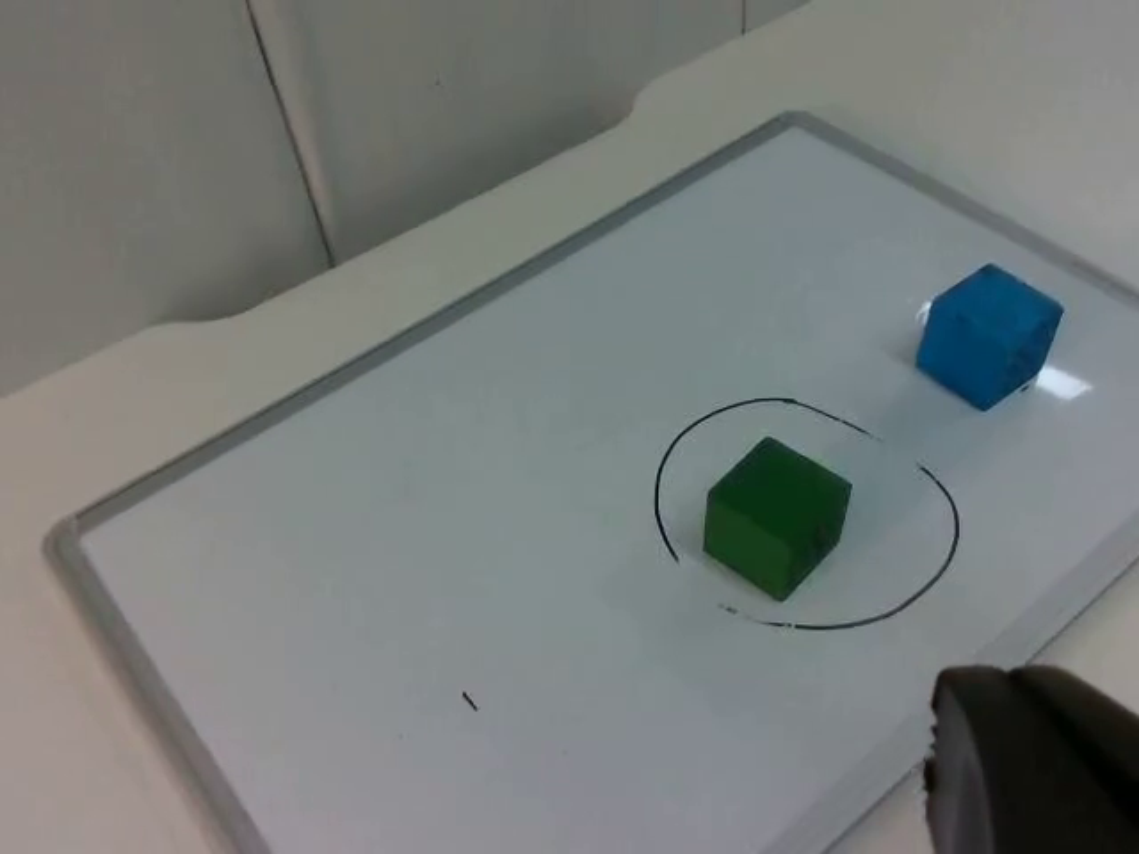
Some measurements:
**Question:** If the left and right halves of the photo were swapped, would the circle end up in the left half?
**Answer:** yes

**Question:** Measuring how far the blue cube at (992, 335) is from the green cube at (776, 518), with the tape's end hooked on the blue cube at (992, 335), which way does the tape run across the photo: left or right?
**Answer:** left

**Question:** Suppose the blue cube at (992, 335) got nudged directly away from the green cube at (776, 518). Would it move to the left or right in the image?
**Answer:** right

